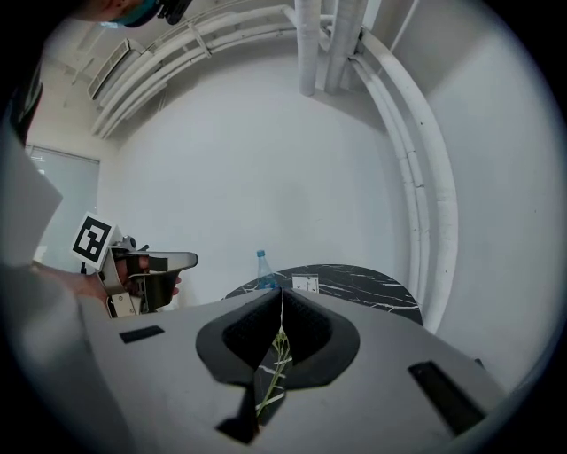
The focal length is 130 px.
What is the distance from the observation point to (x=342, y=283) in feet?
1.766

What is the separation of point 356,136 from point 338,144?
155mm

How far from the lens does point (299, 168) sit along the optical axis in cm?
81.9

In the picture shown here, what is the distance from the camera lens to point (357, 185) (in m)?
0.781

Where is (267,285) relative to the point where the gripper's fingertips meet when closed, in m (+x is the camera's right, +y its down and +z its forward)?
(-0.053, 0.178, 0.380)

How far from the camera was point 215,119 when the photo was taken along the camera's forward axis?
0.863 metres

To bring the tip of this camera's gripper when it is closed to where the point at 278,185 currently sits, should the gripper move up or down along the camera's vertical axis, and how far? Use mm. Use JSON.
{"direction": "up", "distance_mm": 305}

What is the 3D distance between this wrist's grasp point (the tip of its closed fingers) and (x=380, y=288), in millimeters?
525

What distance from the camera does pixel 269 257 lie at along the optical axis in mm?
868

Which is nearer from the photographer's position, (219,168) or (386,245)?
(386,245)

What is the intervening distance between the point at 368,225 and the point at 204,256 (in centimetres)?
118.6

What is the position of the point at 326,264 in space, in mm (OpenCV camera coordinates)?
(266, 248, 792)

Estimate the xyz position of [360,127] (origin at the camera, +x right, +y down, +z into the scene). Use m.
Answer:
(0.543, -0.693, 0.749)

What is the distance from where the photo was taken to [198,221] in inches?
36.02

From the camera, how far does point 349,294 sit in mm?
444

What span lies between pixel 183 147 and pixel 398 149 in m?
1.507

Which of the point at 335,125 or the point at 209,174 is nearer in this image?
the point at 335,125

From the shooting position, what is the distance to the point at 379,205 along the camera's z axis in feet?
2.515

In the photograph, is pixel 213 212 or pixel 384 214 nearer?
pixel 384 214

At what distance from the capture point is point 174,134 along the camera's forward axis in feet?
3.000

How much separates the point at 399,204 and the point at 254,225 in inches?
39.23

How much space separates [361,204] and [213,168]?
42.12 inches

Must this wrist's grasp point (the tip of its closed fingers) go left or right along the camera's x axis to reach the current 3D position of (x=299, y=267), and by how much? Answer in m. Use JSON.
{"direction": "right", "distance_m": 0.108}

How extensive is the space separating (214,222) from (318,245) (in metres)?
0.734

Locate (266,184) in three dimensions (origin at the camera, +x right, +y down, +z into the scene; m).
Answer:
(-0.113, -0.261, 0.849)
